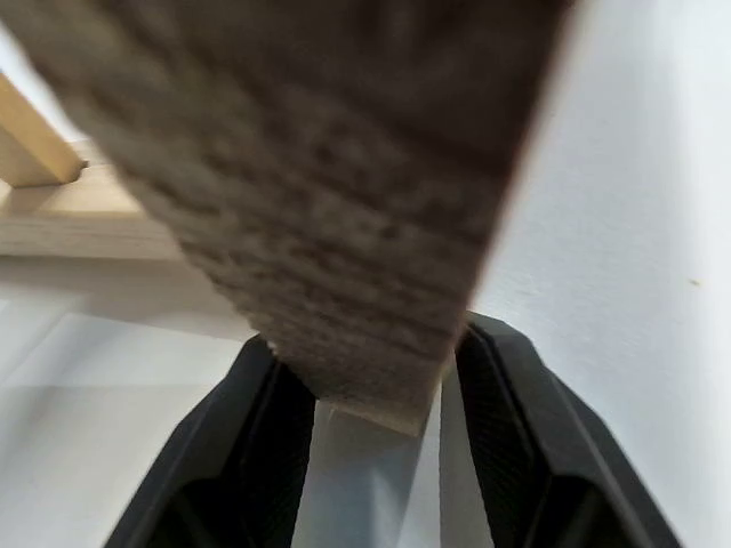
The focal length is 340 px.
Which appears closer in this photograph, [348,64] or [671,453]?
[348,64]

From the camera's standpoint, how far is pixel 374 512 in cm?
8.5

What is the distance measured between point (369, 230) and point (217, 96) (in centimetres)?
2.0

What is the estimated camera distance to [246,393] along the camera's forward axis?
61 millimetres

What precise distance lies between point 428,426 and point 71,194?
0.138 meters

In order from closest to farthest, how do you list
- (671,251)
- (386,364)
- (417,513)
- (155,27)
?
(155,27), (386,364), (417,513), (671,251)

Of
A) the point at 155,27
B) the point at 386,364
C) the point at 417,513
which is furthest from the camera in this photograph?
the point at 417,513

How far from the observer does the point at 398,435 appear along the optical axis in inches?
3.65

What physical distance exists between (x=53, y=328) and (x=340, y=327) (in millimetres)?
138

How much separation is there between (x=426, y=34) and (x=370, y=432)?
8.7 cm

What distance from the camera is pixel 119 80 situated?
0.107 ft

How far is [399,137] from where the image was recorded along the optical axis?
0.034 meters

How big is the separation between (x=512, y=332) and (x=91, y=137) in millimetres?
72

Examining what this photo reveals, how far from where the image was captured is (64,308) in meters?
0.134

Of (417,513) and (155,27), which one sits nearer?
(155,27)

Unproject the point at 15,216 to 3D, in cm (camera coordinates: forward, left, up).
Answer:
(11.8, 12.5, 2.8)

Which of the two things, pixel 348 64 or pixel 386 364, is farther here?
pixel 386 364

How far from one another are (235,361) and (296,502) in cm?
3.1

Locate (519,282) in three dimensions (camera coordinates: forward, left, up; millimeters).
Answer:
(111, -45, 5)

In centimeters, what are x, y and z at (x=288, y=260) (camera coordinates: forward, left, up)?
(4.9, 1.3, 0.5)

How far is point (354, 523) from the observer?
3.32 inches

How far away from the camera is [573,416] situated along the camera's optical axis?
5.8 centimetres

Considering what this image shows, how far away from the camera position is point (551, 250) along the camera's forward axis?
11.6 cm
